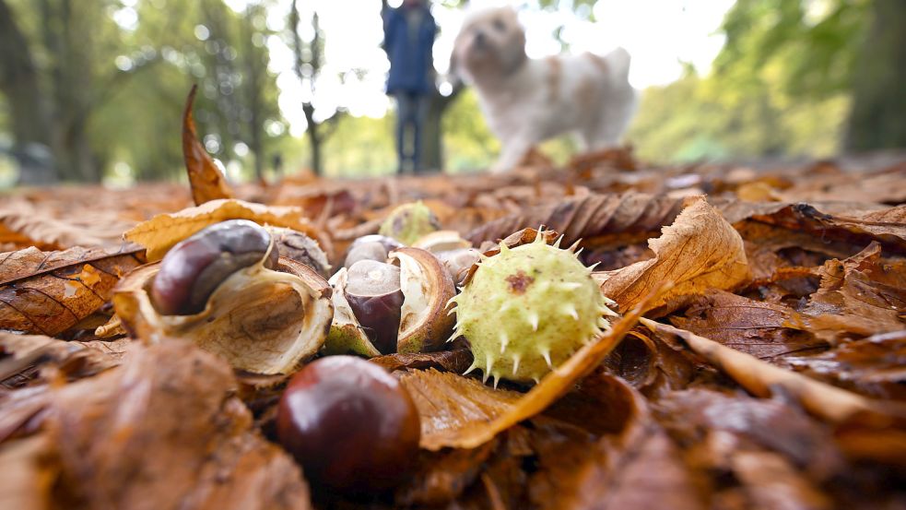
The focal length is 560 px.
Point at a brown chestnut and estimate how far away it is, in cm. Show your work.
Location: (348, 424)
Edge pixels: (291, 380), (407, 470)
Size in pixels = √((407 − 291)² + (470 − 380)²) = 147 px
Physical size ≈ 3.4 cm
Depth = focal length × physical size / size in pixels = 560 × 3.4 / 147 = 13.0 cm
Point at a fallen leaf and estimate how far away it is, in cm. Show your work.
Location: (500, 409)
Edge pixels: (421, 427), (659, 290)
Size in pixels = √((659 − 421)² + (427 − 290)²) = 275 px
Physical size ≈ 7.1 cm
Depth = focal length × physical size / size in pixels = 560 × 7.1 / 275 = 14.5 cm
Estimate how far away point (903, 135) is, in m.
1.214
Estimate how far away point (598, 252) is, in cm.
26.0
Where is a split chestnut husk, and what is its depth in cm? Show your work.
Location: (241, 315)
Edge pixels: (115, 308), (331, 319)
Size in pixels = √((331 − 115)² + (319 − 308)²) = 216 px
Physical size ≈ 6.5 cm
Depth = focal length × physical size / size in pixels = 560 × 6.5 / 216 = 16.9 cm
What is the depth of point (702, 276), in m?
0.205
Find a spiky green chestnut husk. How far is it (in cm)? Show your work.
Location: (529, 311)
Edge pixels: (470, 342), (592, 279)
Size in pixels = √((592 − 470)² + (342 − 279)²) = 137 px
Physical size ≈ 3.9 cm
Depth = focal length × physical size / size in pixels = 560 × 3.9 / 137 = 15.9 cm
